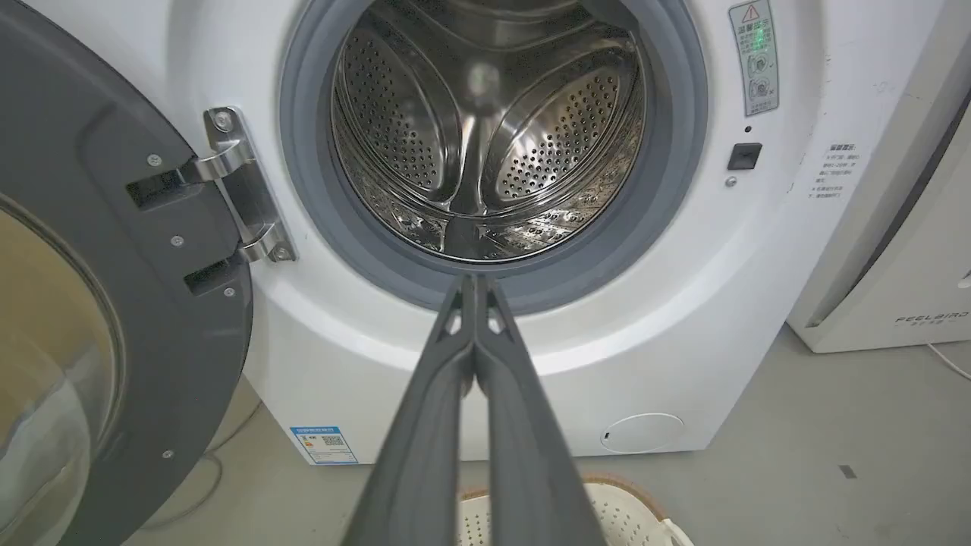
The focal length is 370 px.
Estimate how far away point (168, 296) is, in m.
0.269
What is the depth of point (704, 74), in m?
0.265
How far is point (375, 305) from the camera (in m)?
0.402
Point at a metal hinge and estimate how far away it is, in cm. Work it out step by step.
Location: (230, 167)
Opposite edges: (206, 111), (263, 258)
Size in pixels = √((263 − 206)² + (258 − 111)²) = 158 px
Real size ≈ 12.2 cm
Distance from the camera = focal length × real size / size in pixels = 370 × 12.2 / 158 = 28.6 cm
